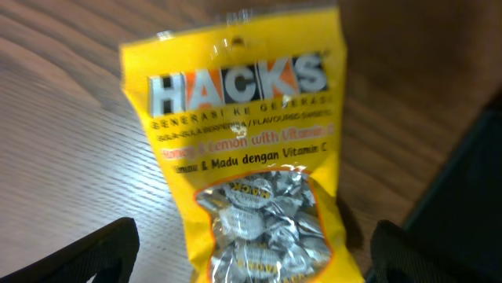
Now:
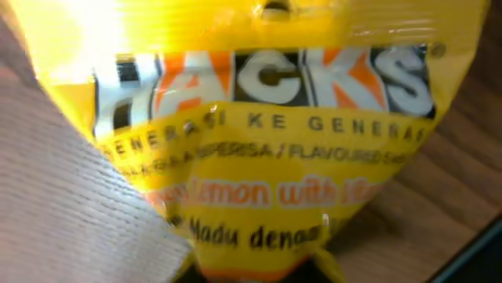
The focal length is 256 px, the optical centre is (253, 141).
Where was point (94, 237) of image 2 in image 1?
[137, 218]
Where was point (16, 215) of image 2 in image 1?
[83, 201]
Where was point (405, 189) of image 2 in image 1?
[357, 171]
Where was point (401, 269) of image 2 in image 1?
[364, 236]
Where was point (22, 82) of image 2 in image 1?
[102, 107]
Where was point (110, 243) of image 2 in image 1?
[148, 222]
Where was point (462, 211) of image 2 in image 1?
[400, 187]
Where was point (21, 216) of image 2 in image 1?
[86, 202]
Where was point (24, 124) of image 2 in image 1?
[99, 134]
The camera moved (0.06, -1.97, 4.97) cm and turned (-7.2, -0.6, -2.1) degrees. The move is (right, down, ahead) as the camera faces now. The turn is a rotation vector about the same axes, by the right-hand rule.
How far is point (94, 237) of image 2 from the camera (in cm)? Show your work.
Match in image 1: (137, 218)
Lens distortion: small
Corrected for the turn = (137, 218) rotated by (7.2, 0.6, 2.1) degrees = (141, 180)
Disparity in y = 180 - 237 = -57 px
Pixels from centre = 180 - 141 = 39 px
Depth = (focal length * move down - pixels from centre * move ahead) / disparity = (256 * (-1.97) - 39 * 4.97) / (-57) = (-504.32 - 193.83) / (-57) = -698.15 / (-57) = 12.2 cm
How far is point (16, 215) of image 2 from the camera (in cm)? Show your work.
Match in image 1: (83, 201)
Lens distortion: small
Corrected for the turn = (83, 201) rotated by (7.2, 0.6, 2.1) degrees = (89, 162)
Disparity in x = 89 - 16 = 73 px
Pixels from centre = 89 - 253 = -164 px
Depth = (focal length * move right - pixels from centre * move ahead) / disparity = (256 * 0.06 - (-164) * 4.97) / 73 = (15.36 - (-815.08)) / 73 = 830.44 / 73 = 11.4 cm
